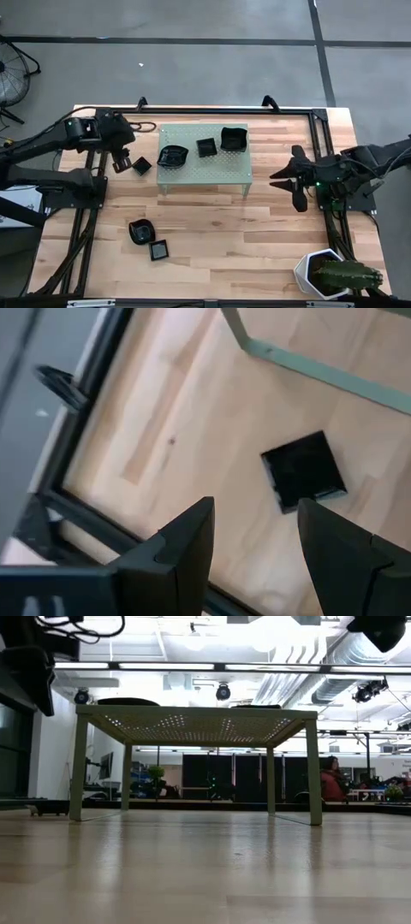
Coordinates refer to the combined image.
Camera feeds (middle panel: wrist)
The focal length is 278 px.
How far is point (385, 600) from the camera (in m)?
0.056
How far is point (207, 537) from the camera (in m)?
0.086
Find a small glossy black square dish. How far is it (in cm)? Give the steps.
Location: (304, 468)
Opposite edges: (271, 485), (334, 461)
Size in the image = √((334 - 271)² + (485 - 461)²) = 67 px
True size ≈ 6.2 cm
Depth = focal length · true size / size in the image = 278 · 6.2 / 67 = 25.7 cm
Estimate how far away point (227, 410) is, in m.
0.295
